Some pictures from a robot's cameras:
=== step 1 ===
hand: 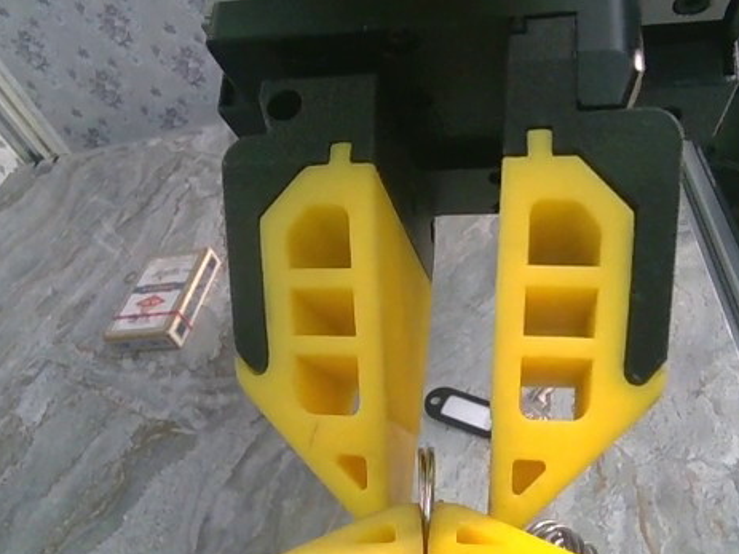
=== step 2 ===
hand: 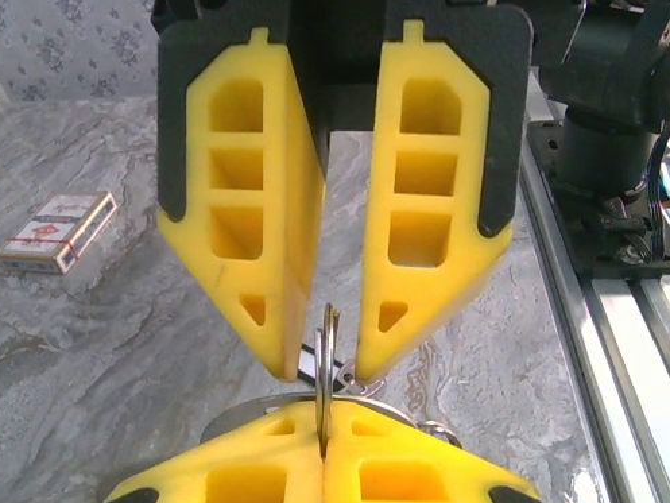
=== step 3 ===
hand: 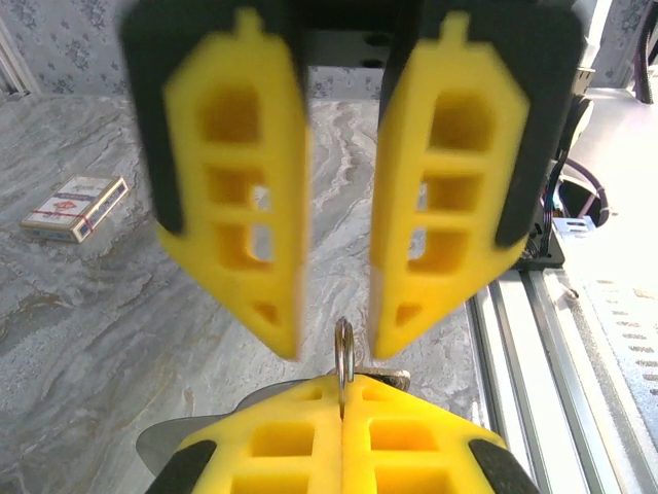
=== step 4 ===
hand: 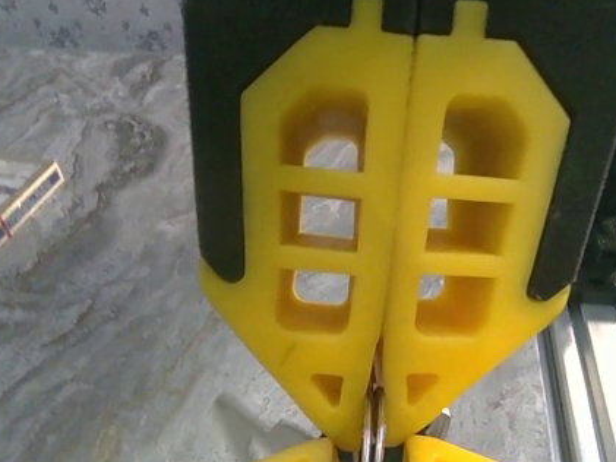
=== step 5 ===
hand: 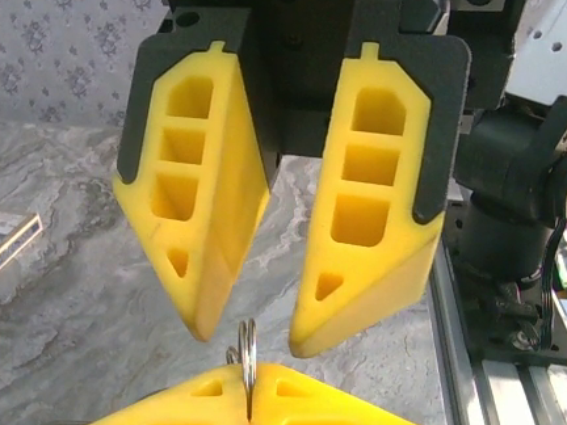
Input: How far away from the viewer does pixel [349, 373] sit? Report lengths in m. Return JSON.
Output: {"answer_m": 0.349}
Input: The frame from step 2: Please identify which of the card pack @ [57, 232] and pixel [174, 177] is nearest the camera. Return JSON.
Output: {"answer": "pixel [174, 177]"}
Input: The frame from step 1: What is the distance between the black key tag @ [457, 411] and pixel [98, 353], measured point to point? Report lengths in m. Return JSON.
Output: {"answer_m": 0.291}
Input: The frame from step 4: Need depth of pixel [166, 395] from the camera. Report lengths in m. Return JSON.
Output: {"answer_m": 0.308}
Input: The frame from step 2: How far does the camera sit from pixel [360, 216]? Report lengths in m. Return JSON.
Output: {"answer_m": 0.428}
